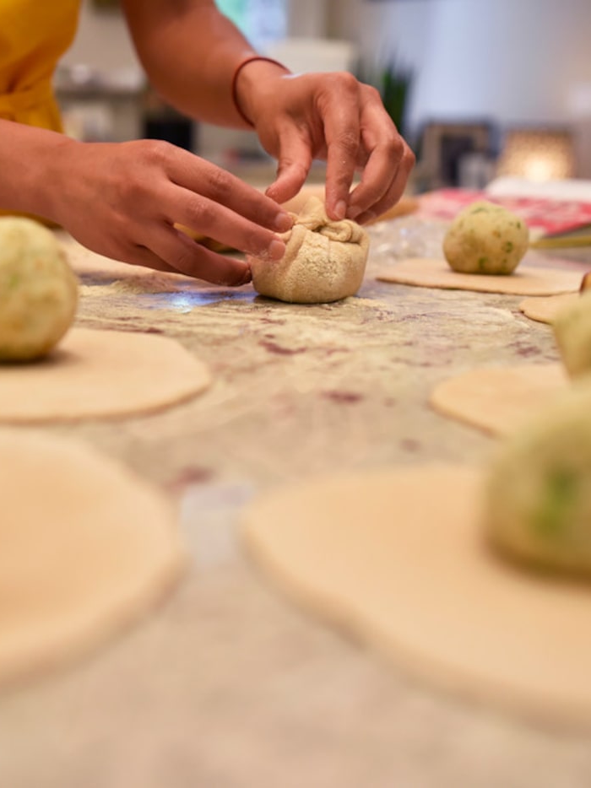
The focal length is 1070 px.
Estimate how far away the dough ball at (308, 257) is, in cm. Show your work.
Opposite edges: (248, 257), (368, 256)
True span ≈ 6.9 cm
Span in the image = √((368 − 248)² + (257 − 256)²) = 120 px
Distance from the camera = focal length × true span / span in the image = 1070 × 6.9 / 120 = 61.5 cm
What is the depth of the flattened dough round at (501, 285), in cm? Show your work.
Opposite edges: (382, 269), (580, 285)
True span ≈ 13.3 cm
Span in the image = √((580 − 382)² + (285 − 269)²) = 199 px
Distance from the camera = focal length × true span / span in the image = 1070 × 13.3 / 199 = 71.5 cm
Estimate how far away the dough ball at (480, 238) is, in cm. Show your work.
Opposite edges: (443, 240), (529, 240)
True span ≈ 5.9 cm
Span in the image = 529 − 443 = 86 px
Distance from the camera = focal length × true span / span in the image = 1070 × 5.9 / 86 = 73.4 cm
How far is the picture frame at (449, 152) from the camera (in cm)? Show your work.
Opposite edges: (418, 153), (496, 153)
True span ≈ 15.1 cm
Span in the image = 496 − 418 = 78 px
Distance from the camera = focal length × true span / span in the image = 1070 × 15.1 / 78 = 207.1 cm
